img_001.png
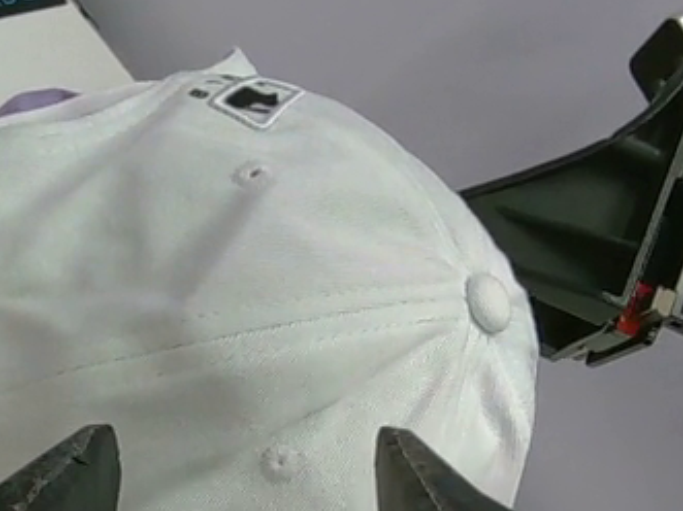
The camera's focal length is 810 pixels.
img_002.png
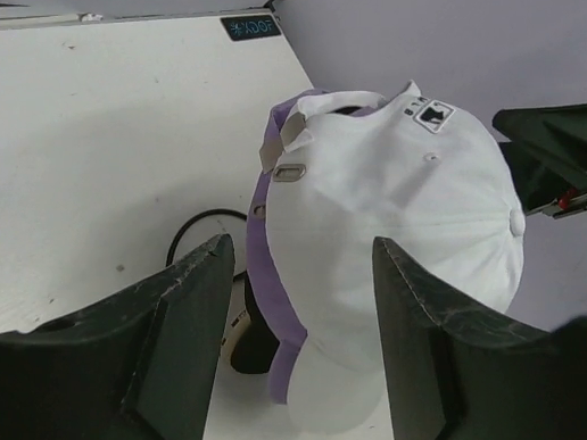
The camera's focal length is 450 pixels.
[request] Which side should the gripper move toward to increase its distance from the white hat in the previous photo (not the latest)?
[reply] Right.
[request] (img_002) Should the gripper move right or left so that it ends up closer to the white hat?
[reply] Right.
